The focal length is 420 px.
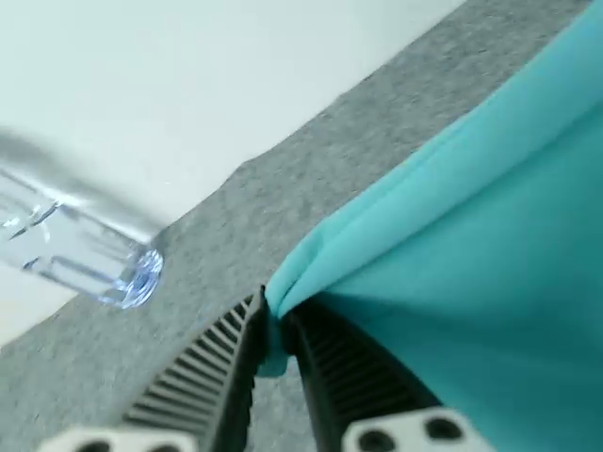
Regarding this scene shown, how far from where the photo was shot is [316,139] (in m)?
0.34

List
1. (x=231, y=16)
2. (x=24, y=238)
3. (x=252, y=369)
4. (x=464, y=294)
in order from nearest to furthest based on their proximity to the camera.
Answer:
1. (x=252, y=369)
2. (x=464, y=294)
3. (x=231, y=16)
4. (x=24, y=238)

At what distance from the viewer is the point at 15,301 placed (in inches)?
16.98

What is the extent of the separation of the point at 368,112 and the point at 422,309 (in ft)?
0.74

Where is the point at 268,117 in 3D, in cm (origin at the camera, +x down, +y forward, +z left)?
(-9.8, 37.8, 2.7)

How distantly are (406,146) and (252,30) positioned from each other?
0.471ft

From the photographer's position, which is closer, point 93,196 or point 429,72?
point 429,72

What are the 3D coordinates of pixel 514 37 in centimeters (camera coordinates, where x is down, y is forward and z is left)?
(-12.6, 28.3, -14.3)

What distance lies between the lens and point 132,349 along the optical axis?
34.5 centimetres

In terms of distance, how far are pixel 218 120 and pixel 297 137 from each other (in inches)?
2.93

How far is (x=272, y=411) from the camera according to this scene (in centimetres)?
25.0

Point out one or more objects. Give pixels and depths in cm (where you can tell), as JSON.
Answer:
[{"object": "teal shirt", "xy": [452, 283], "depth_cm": 12.7}, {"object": "clear plastic bottle", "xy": [79, 249]}]

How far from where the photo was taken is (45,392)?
384 millimetres

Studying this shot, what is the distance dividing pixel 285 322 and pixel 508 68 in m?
0.24

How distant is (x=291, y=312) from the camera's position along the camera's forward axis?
12.2 centimetres

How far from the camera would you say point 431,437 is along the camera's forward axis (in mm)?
73

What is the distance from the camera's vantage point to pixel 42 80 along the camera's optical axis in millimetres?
311

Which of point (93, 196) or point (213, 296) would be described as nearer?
point (213, 296)
